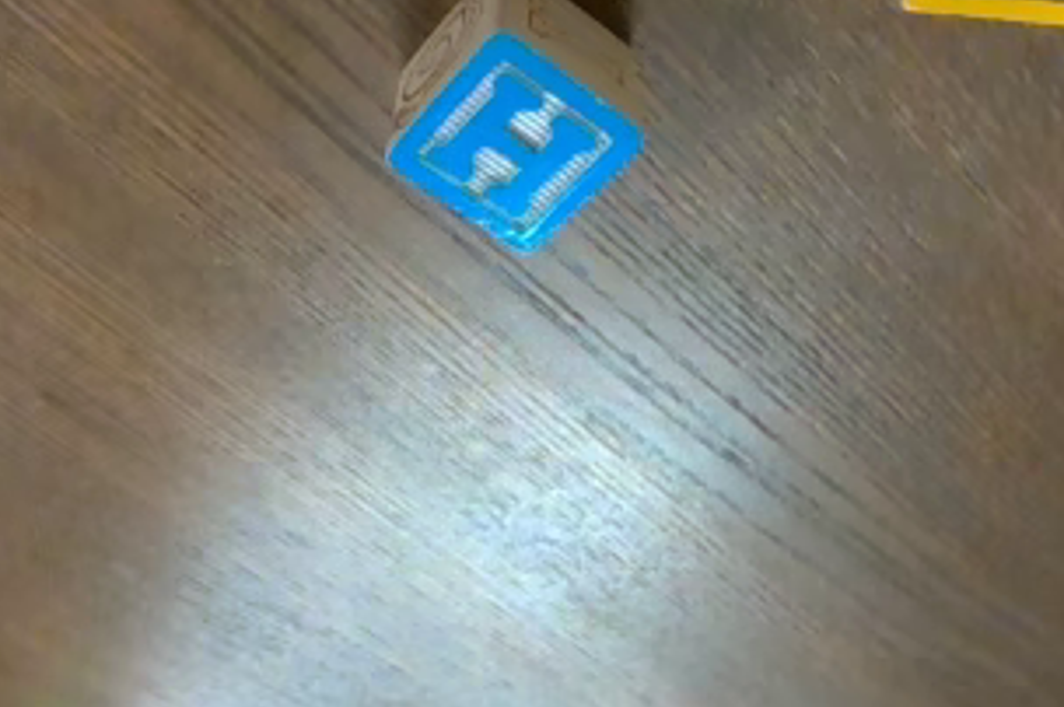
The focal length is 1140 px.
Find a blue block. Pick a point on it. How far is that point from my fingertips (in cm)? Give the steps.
Where the fingertips would meet: pixel (474, 600), depth ≈ 9.5 cm
Blue block: pixel (519, 141), depth ≈ 17.5 cm
Forward = object depth - fingertip depth = 17.5 - 9.5 = 8.0 cm
Right of the fingertips ≈ 0.6 cm
Down from the fingertips ≈ -4.2 cm
Distance = √(forward² + right² + down²) = √(8.0² + 0.6² + (-4.2)²) = 9.1 cm
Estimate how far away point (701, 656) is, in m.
0.295
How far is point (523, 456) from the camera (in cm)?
25.6
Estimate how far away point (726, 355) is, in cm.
23.7
